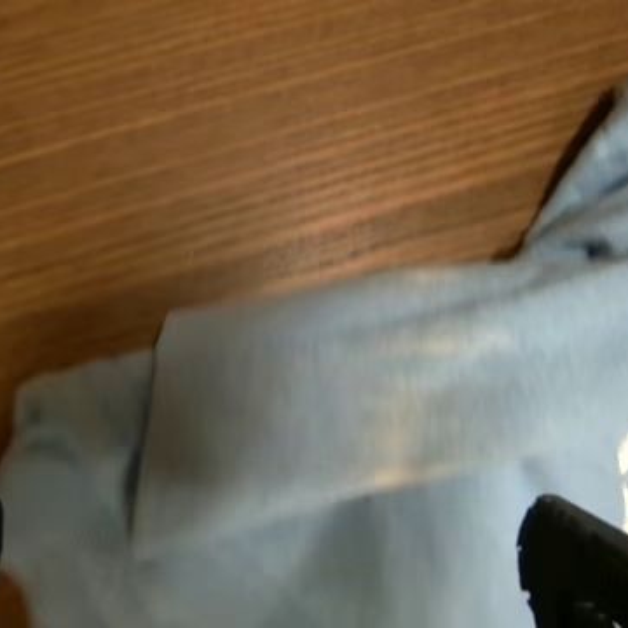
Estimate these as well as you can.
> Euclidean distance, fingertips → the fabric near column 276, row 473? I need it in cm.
4.3 cm.
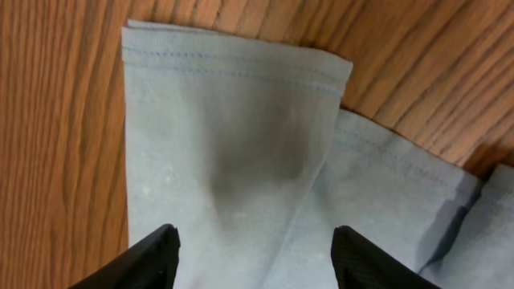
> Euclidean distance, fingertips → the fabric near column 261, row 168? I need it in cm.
4.4 cm.
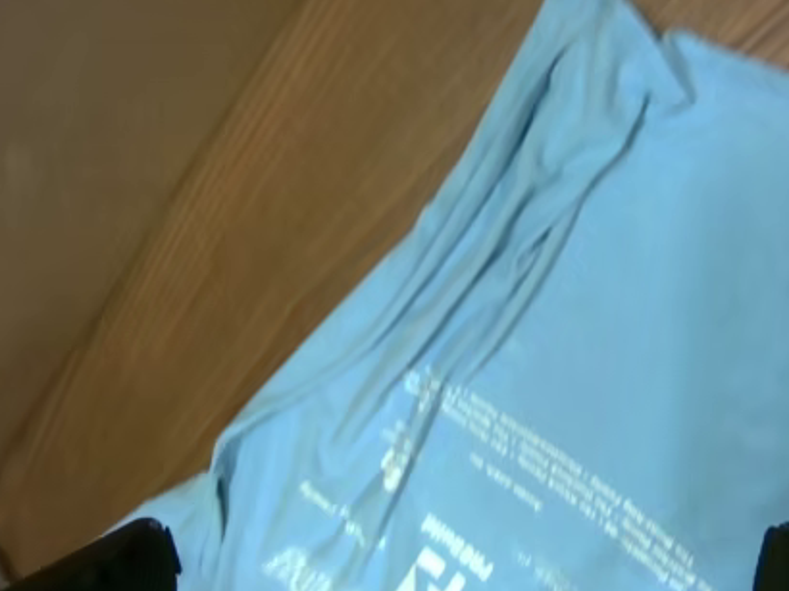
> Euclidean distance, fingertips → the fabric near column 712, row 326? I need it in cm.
28.2 cm.
